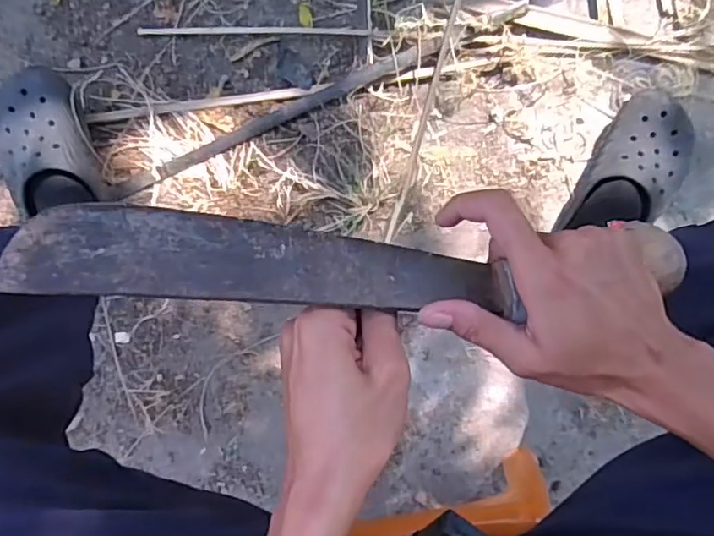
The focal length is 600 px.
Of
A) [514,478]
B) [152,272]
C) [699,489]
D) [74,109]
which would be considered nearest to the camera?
[152,272]

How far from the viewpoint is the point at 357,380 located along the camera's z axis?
0.309 m

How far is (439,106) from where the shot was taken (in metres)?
0.868

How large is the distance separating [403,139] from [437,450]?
0.440m

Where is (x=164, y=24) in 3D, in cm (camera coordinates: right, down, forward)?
(-28.1, -35.5, 89.5)

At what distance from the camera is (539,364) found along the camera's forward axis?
33.0 centimetres

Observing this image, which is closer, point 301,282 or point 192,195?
point 301,282

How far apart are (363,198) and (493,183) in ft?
0.611

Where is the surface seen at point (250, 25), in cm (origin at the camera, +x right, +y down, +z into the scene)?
(-15.6, -35.6, 89.3)

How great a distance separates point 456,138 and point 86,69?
546 mm

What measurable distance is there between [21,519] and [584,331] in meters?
0.346

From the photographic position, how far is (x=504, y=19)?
84.8cm

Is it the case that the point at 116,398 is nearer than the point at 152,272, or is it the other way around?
the point at 152,272

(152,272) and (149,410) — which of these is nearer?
(152,272)

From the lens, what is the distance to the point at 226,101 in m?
0.874

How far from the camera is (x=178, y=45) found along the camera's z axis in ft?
2.930

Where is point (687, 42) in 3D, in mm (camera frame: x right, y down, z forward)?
(470, -320, 835)

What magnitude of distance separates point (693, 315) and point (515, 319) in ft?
0.900

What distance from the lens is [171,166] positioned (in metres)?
0.858

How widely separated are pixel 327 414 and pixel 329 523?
5.3 cm

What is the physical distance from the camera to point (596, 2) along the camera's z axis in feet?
2.841

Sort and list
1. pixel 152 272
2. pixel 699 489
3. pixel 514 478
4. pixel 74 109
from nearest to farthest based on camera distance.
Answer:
pixel 152 272 < pixel 699 489 < pixel 514 478 < pixel 74 109

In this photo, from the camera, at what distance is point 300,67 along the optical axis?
87.0 centimetres
